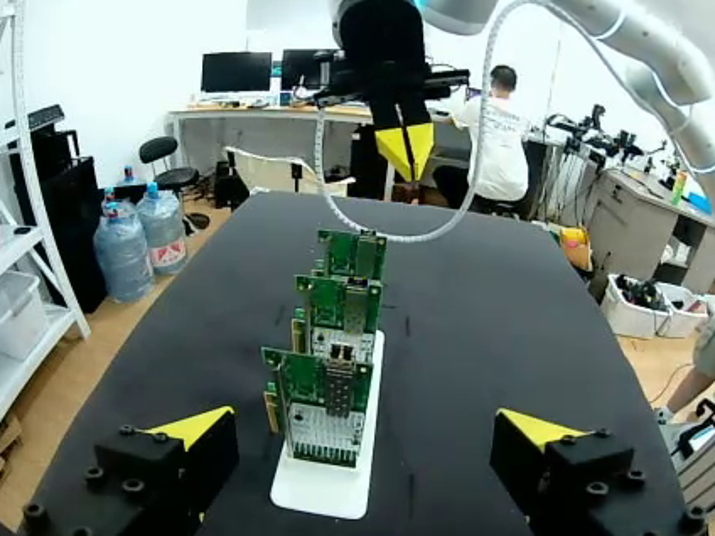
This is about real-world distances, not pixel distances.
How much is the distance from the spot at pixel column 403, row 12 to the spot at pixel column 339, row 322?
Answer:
25.4 cm
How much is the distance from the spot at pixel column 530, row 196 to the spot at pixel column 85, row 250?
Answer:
289.9 cm
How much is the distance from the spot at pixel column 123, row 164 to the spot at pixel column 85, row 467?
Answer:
231.4 cm
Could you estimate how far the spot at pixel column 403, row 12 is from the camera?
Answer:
22.4 cm
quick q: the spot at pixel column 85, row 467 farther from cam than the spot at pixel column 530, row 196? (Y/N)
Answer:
N
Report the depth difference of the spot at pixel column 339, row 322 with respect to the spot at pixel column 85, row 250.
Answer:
-107.1 cm
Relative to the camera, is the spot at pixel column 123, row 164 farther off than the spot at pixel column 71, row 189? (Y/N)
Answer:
Y
